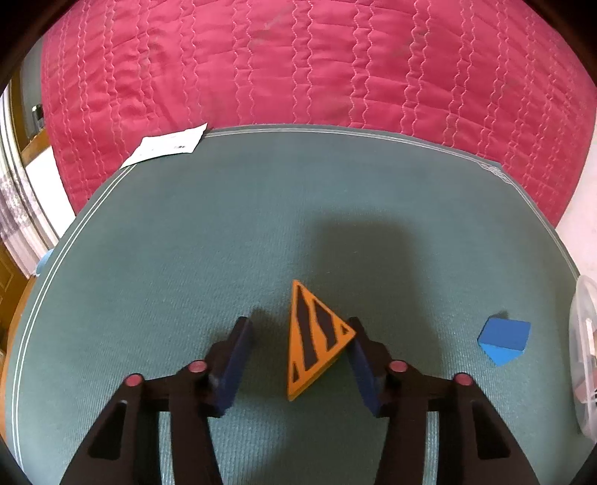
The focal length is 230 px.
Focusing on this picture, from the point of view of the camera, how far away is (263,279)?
14.9cm

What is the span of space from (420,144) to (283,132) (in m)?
0.241

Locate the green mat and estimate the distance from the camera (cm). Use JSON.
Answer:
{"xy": [224, 239], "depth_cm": 17.2}

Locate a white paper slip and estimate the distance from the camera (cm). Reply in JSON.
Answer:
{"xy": [166, 149], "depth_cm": 29.2}

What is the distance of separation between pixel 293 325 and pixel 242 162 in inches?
8.86

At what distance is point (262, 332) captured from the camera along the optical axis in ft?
0.416

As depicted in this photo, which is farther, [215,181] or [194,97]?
[194,97]

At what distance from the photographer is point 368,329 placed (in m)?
0.128

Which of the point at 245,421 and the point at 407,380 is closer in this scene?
the point at 407,380

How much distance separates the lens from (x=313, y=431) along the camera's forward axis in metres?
0.092

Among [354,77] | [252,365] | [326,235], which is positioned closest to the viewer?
[252,365]

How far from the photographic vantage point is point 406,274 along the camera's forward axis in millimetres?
154

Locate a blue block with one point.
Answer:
(503, 341)

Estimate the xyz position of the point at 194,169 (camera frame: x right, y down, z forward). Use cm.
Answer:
(-13.0, -11.4, 24.8)

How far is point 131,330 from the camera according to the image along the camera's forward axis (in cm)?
11.9

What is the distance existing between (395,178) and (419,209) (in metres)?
0.057

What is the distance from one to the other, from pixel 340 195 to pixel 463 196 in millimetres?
173

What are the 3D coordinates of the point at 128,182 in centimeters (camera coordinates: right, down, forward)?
(-24.1, -11.2, 24.2)

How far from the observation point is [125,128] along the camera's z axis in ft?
1.050

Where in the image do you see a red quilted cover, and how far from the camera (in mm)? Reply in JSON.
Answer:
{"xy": [299, 63], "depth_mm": 275}

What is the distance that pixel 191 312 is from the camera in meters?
0.132
